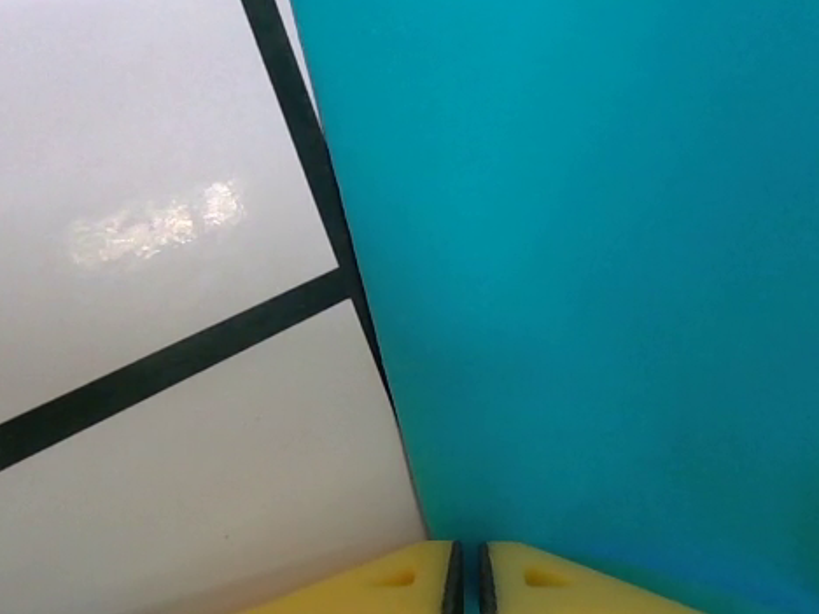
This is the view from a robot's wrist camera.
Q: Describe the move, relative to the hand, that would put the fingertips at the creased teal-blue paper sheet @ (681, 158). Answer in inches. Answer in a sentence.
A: The move that takes the tool tip to the creased teal-blue paper sheet, in its own frame, is 0.9 inches to the right, 2.2 inches up and 0.2 inches forward.
